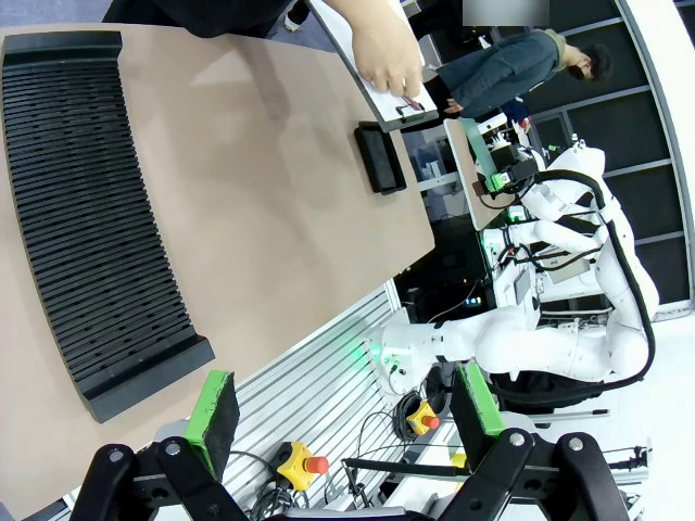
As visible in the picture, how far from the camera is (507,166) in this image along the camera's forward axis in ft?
2.166

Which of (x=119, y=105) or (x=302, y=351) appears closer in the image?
(x=119, y=105)

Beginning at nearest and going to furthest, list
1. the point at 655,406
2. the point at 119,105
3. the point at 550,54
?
the point at 119,105, the point at 550,54, the point at 655,406

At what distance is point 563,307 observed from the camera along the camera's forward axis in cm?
491.9

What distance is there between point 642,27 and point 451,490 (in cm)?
477.5

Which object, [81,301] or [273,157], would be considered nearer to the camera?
[81,301]

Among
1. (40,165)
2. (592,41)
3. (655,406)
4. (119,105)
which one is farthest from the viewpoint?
(592,41)

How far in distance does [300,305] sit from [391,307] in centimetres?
55.6

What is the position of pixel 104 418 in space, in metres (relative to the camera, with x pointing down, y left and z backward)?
(0.164, 0.261, -0.347)

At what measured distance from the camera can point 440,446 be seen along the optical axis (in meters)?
1.203

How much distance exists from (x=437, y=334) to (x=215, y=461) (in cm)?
96.2

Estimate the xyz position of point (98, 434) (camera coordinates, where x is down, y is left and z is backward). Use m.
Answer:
(0.198, 0.292, -0.369)

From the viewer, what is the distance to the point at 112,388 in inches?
14.47

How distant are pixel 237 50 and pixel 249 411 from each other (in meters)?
0.705

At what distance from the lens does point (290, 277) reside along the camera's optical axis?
2.238 ft

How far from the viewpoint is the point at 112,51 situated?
1.363ft

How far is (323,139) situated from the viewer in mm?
824

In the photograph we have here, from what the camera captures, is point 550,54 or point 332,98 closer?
point 332,98

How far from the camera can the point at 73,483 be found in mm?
325

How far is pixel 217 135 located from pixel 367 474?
0.890 metres

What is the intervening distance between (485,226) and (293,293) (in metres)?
1.653

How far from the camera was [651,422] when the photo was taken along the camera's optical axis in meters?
2.750

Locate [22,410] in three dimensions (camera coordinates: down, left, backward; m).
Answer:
(0.155, 0.348, -0.297)
